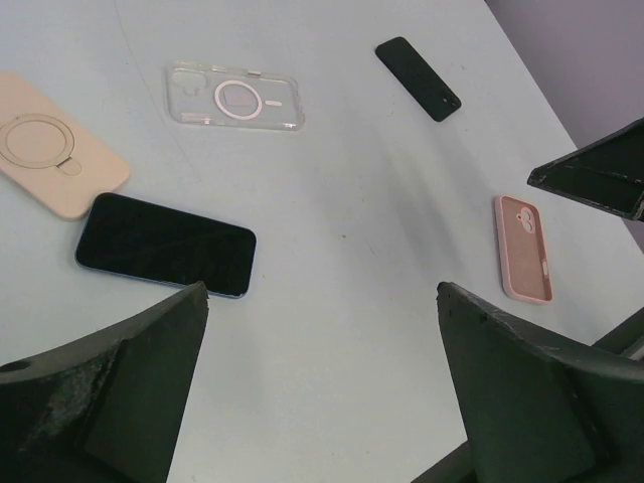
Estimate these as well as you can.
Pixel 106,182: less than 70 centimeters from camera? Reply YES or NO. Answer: YES.
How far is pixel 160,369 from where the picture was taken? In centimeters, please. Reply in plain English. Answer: Roughly 10.7 centimeters.
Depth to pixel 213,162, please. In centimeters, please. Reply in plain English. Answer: Pixel 213,162 sits about 41.4 centimeters away.
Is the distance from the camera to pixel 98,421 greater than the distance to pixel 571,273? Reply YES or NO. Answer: NO.
